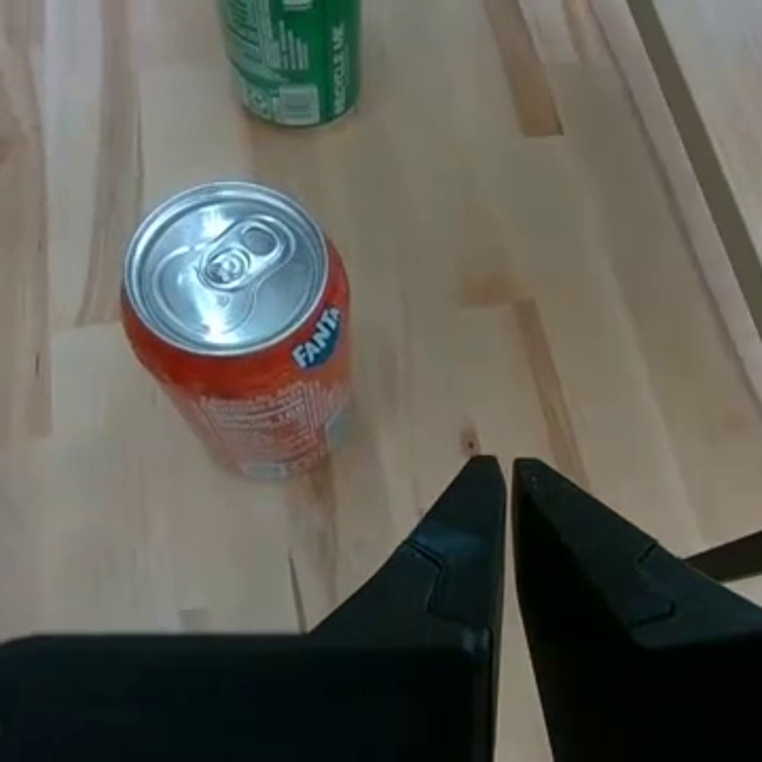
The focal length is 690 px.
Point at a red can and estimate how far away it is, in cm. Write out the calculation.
Position in the image: (236, 305)
Endpoints: (167, 391), (338, 256)
Span in the image = sqrt((338 - 167)**2 + (391 - 256)**2) = 218 px
Physical span ~ 6.0 cm
Distance from the camera = focal length * physical span / span in the image = 690 * 6.0 / 218 = 19.0 cm
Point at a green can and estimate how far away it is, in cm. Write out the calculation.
Position in the image: (293, 39)
Endpoints: (233, 63), (358, 63)
Span in the image = 358 - 233 = 125 px
Physical span ~ 5.7 cm
Distance from the camera = focal length * physical span / span in the image = 690 * 5.7 / 125 = 31.5 cm
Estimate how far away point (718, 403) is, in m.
0.328
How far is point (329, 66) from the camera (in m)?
0.316
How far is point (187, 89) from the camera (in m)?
0.356
